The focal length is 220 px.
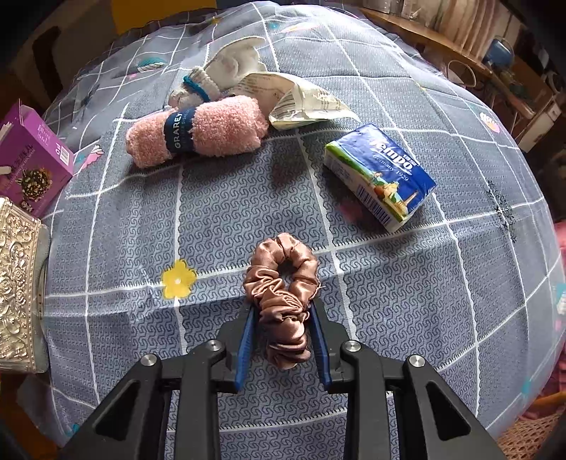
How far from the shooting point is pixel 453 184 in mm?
154

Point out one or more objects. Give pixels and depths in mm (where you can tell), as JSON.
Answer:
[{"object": "rolled pink towel", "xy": [198, 131], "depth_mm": 142}, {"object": "wooden desk", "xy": [442, 42]}, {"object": "blue tissue pack", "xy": [382, 177], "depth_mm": 126}, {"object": "crumpled white paper packet", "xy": [301, 99], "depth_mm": 138}, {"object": "embossed metal lid", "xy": [18, 290]}, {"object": "bronze satin scrunchie", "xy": [283, 294], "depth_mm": 109}]

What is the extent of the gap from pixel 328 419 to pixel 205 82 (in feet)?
0.95

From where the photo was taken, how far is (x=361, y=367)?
0.210 feet

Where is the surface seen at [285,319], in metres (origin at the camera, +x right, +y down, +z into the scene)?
(0.002, 0.034, 0.099)

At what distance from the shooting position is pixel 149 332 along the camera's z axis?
4.80 inches

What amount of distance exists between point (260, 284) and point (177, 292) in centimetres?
6.4

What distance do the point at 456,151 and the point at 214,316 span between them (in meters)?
0.28

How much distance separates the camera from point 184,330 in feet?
0.40

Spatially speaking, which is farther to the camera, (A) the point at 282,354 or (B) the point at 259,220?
(B) the point at 259,220

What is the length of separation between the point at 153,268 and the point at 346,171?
0.15 metres

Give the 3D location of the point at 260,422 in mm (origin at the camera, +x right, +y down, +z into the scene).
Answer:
(-13, 108, 102)

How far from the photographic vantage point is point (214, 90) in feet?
0.55

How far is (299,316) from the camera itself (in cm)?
10.3

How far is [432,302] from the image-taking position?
0.12 m

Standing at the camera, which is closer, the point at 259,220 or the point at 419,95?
the point at 259,220

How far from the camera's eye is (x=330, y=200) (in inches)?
5.90

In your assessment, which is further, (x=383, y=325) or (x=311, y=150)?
(x=311, y=150)
